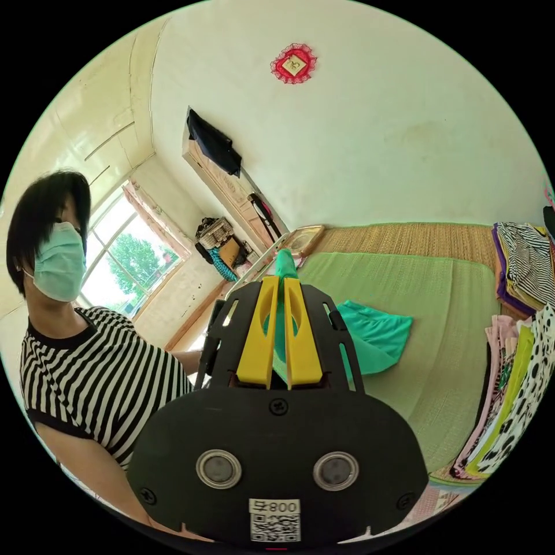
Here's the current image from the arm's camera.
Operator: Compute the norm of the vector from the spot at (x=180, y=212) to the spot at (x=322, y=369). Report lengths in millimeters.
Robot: Just about 3209 millimeters.
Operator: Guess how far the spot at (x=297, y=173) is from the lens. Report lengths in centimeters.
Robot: Roughly 90.0 centimeters.
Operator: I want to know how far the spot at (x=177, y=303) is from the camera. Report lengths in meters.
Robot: Close to 2.635 meters.
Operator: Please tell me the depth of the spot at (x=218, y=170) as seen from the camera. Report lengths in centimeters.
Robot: About 145.9 centimeters.
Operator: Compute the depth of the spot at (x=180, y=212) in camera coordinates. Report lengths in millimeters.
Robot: Looks like 2421 millimeters.
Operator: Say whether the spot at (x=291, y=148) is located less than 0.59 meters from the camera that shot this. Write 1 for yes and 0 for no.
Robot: 0
